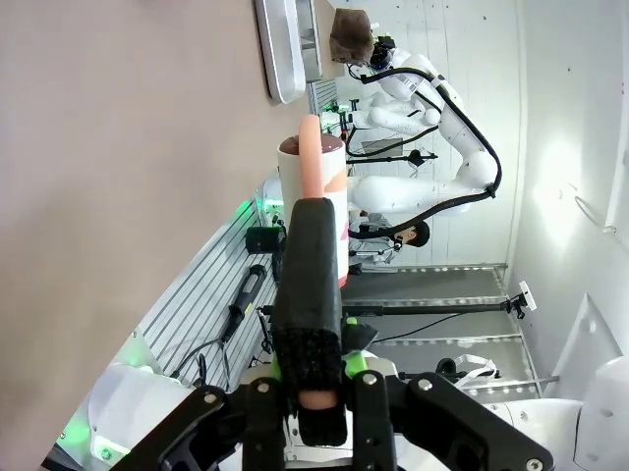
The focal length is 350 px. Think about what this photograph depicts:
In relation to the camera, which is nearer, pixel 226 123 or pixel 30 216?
pixel 30 216

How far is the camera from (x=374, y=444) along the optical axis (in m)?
0.08

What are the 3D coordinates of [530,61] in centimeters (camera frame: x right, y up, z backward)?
(232.2, 214.3, -305.3)

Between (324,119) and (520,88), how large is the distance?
2832 millimetres

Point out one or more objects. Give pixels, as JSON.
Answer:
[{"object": "white bottle", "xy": [330, 186]}]

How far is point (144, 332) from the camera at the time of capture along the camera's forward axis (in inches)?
21.35

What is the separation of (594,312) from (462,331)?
1595 mm

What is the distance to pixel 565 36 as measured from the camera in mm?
2148

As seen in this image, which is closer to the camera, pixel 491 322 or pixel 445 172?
pixel 491 322

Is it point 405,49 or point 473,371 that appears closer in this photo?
point 473,371

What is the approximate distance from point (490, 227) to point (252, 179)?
4301mm

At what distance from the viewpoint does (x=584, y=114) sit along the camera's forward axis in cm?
214.1

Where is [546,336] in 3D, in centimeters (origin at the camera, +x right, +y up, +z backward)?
(220.3, -80.3, -292.0)

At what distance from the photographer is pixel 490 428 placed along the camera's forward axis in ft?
0.27

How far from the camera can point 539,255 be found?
327.3cm

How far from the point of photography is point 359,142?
297.3 centimetres

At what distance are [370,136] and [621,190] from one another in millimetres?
2085

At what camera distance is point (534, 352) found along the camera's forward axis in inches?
121.99
